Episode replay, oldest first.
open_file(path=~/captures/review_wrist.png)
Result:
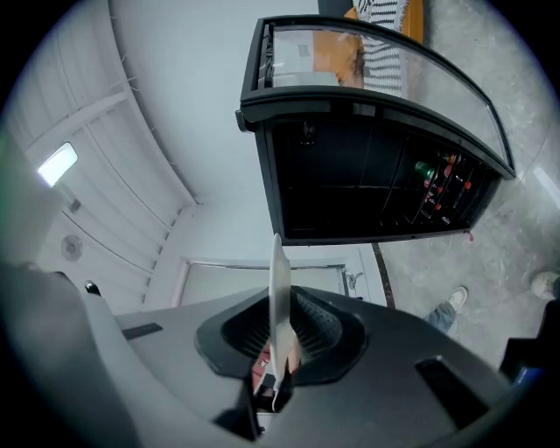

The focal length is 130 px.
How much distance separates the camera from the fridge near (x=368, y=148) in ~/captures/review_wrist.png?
0.46m
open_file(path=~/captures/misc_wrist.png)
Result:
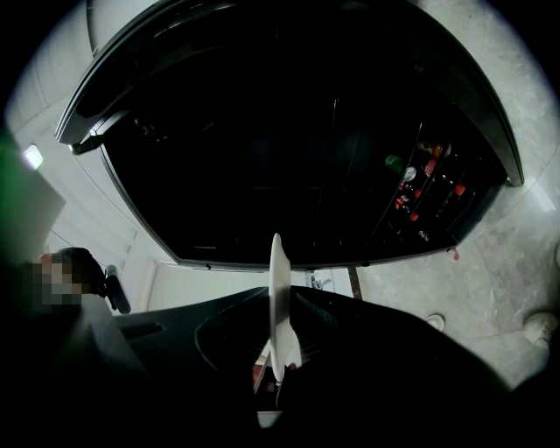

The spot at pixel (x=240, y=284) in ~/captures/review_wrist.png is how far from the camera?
1.50m
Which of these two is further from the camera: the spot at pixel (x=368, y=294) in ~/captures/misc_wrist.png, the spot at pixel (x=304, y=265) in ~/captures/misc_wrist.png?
the spot at pixel (x=368, y=294) in ~/captures/misc_wrist.png
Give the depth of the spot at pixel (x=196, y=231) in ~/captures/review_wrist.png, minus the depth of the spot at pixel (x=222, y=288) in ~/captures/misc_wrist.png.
0.41m
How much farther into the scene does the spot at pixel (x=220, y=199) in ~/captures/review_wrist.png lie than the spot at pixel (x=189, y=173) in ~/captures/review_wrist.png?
0.41m
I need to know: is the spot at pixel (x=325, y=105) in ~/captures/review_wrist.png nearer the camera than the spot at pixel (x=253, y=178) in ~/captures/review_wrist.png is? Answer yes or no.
yes
